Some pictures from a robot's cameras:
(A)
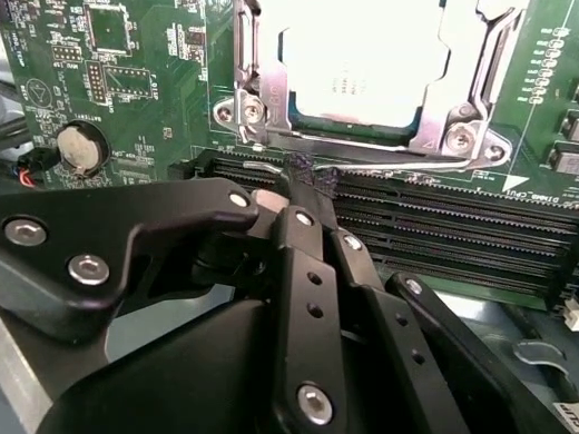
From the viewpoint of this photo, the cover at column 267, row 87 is 15 cm away.
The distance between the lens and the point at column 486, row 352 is 11 cm.
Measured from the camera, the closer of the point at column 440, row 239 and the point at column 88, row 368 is the point at column 88, row 368.
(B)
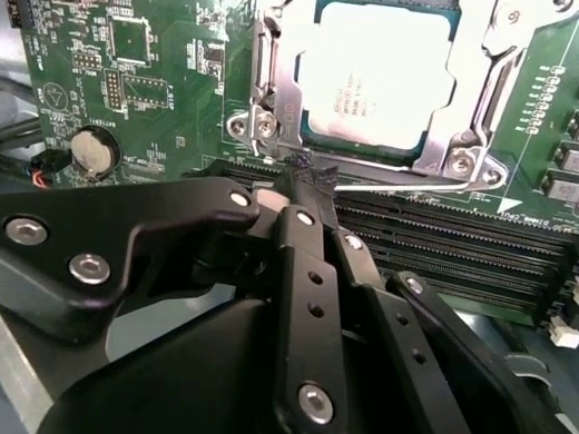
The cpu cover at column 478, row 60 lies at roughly 13 cm from the camera.
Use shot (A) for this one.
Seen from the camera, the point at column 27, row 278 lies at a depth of 6 cm.
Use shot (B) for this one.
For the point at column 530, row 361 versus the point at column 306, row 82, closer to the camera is the point at column 306, row 82.
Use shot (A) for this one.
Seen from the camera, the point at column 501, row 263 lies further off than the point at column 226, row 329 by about 9 cm.
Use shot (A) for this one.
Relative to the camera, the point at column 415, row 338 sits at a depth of 9 cm.
